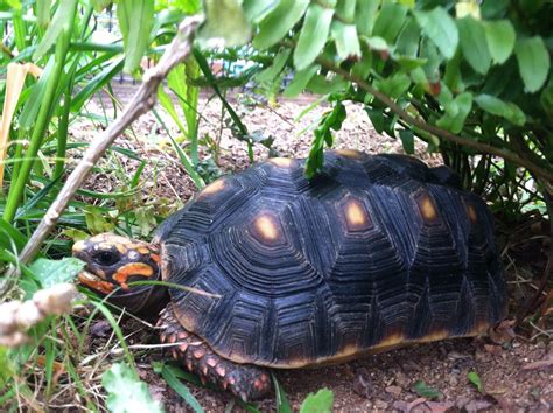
To grasp the thin twig at <114, 131>, what opening width is needed (millimetres)? Answer: Somewhere near 8 millimetres.
Would you mind estimating how wide the green leaf at <313, 35> is (millimetres)? Answer: About 19 millimetres across.
If I drew a straight line from the thin twig at <114, 131> to the green leaf at <313, 35>, how long would it be (millimetres)? Answer: Around 156 millimetres, point to point.
What's the z-distance of the green leaf at <313, 35> from the camera (millimetres)? Answer: Roughly 743 millimetres.
Depth reading at the thin twig at <114, 131> (millimetres)? Answer: I'd say 744 millimetres.
Estimate the actual length of the green leaf at <313, 35>. Measure in millimetres. Answer: About 47 millimetres.
